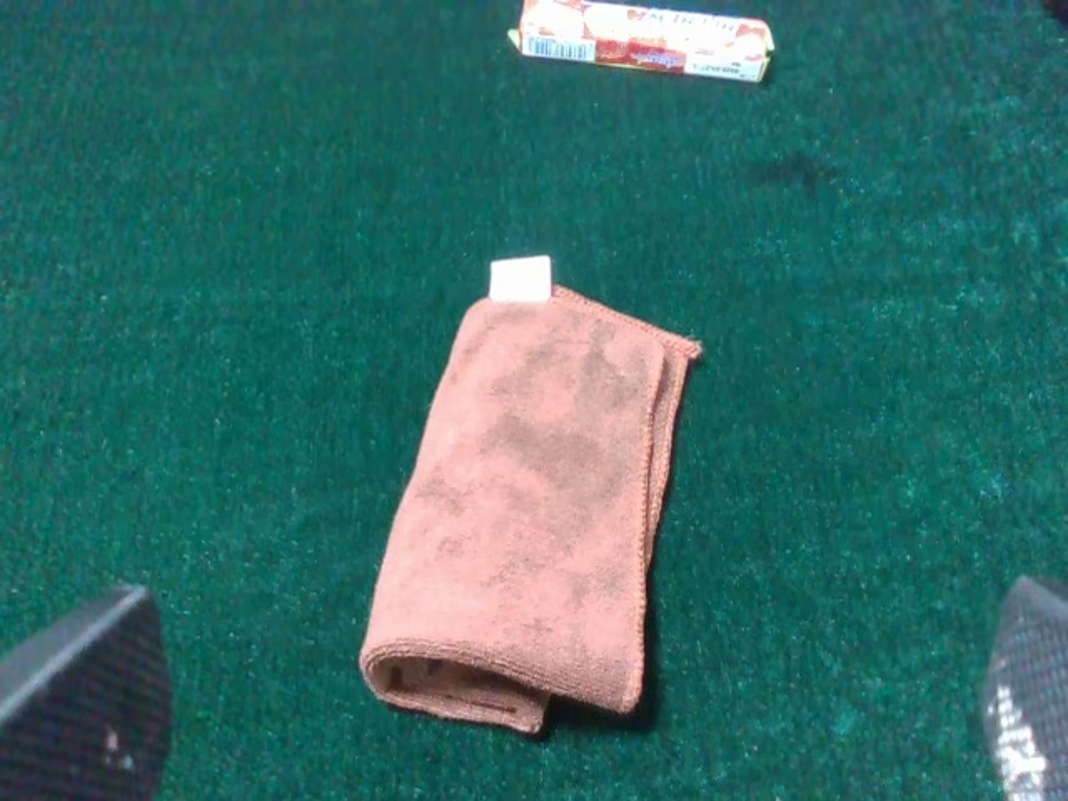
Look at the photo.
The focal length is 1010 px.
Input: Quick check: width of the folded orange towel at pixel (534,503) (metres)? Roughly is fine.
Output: 0.10 m
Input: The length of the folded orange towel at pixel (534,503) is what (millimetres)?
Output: 175 mm
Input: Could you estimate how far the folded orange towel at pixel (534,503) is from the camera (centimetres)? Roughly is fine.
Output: 37 cm
